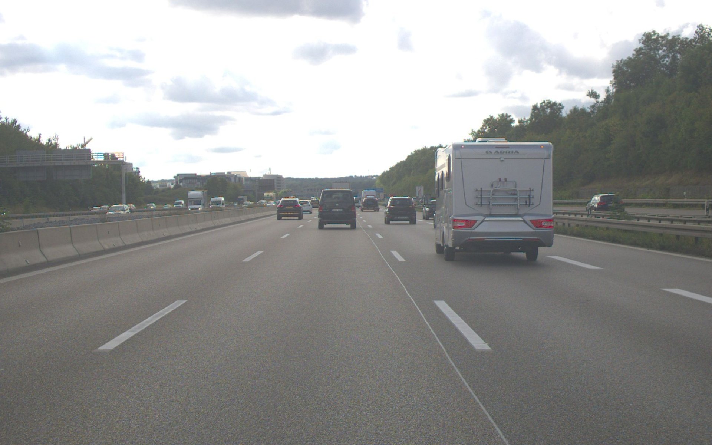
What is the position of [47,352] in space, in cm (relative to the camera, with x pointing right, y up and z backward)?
(-298, -129, -1236)

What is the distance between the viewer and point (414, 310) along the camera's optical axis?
1694 centimetres

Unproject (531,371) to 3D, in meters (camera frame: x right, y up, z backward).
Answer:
(1.54, -1.33, -11.02)

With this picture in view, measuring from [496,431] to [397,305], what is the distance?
368 inches

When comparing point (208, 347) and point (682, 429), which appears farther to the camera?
point (208, 347)

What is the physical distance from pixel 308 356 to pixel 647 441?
184 inches

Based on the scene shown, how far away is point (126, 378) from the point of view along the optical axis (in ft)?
34.7

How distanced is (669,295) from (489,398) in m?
10.3

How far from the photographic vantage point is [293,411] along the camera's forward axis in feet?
29.3

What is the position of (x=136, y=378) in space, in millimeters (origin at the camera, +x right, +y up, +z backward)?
(-1810, -1331, -10606)

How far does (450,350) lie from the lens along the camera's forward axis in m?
12.4

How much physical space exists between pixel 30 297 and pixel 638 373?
10.8 meters

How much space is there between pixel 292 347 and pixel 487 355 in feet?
6.51

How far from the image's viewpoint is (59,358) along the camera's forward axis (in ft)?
38.8

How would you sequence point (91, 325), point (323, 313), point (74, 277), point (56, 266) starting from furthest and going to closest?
point (56, 266), point (74, 277), point (323, 313), point (91, 325)

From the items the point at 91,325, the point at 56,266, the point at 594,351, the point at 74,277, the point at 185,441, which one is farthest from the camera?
the point at 56,266

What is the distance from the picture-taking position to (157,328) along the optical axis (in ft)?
47.3

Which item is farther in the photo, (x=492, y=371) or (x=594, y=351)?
(x=594, y=351)

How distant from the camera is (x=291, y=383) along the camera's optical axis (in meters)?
10.3

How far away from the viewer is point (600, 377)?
420 inches

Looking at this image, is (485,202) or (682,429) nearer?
(682,429)

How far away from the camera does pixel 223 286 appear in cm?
2115

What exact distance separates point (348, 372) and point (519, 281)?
11.8 m
